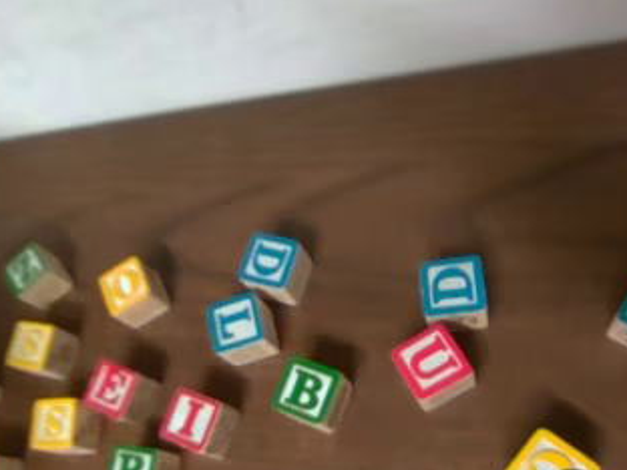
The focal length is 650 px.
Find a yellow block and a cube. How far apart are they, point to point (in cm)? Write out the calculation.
Yellow block: at (33, 332), depth ≈ 42.4 cm
Cube: at (545, 458), depth ≈ 29.0 cm
Difference across the image ≈ 27.3 cm
Depth difference = 42.4 - 29.0 = 13.4 cm
Total distance = √(difference across the image² + depth difference²) = √(27.3² + 13.4²) = 30.4 cm
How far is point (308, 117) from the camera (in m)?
0.432
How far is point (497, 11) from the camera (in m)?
0.361
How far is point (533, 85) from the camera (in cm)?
38.0
